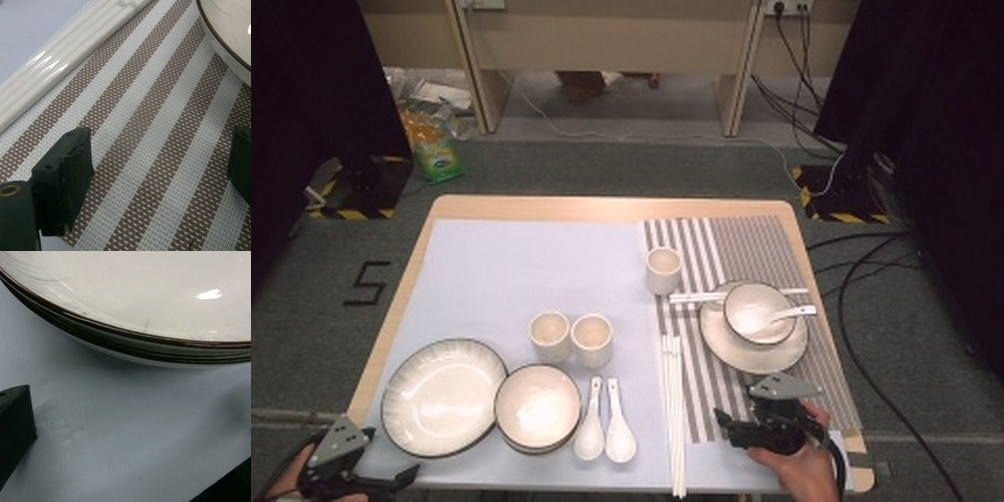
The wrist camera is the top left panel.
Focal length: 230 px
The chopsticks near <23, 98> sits 5.1 in from the camera.
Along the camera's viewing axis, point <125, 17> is 6.1 in out.
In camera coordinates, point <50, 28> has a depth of 6.5 in.
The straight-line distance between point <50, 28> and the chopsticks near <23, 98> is 2.5 in.
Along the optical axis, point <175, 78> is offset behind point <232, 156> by 1.9 in.
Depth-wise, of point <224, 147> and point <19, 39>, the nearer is point <224, 147>.
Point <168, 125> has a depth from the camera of 4.6 in.
